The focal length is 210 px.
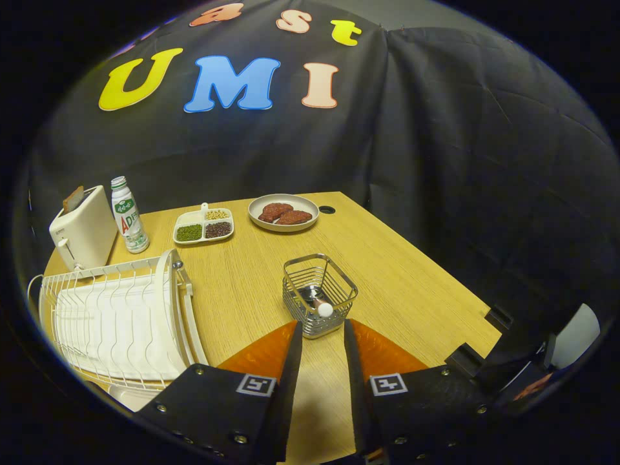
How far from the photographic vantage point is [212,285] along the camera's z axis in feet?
1.065

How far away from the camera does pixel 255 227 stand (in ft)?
1.626

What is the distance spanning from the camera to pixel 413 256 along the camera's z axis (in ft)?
1.395

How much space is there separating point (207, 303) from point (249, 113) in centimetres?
72.2

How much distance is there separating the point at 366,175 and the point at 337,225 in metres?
0.586

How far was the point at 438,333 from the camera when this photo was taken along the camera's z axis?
0.251 meters

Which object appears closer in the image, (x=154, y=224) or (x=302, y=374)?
(x=302, y=374)

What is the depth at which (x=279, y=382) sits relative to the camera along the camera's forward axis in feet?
0.225

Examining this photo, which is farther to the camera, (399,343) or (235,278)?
(235,278)

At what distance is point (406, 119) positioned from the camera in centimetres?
75.9

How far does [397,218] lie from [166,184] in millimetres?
996

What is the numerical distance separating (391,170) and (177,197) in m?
0.912

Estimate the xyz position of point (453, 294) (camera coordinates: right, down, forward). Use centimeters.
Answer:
(27.6, 13.5, 32.4)

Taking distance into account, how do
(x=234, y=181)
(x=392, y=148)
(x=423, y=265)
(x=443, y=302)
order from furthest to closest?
(x=392, y=148) > (x=234, y=181) > (x=423, y=265) > (x=443, y=302)

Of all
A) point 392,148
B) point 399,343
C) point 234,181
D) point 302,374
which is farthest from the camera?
point 392,148

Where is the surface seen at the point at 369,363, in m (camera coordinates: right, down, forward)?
(0.027, 0.073, 0.080)

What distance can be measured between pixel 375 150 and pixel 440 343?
96.0 centimetres

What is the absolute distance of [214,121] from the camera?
1.938 feet

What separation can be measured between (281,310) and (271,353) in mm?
211

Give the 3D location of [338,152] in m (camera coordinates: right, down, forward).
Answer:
(0.122, -0.412, 0.883)

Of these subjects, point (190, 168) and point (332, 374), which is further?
point (190, 168)

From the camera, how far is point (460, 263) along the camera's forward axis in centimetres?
73.0

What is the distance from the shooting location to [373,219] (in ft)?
1.903
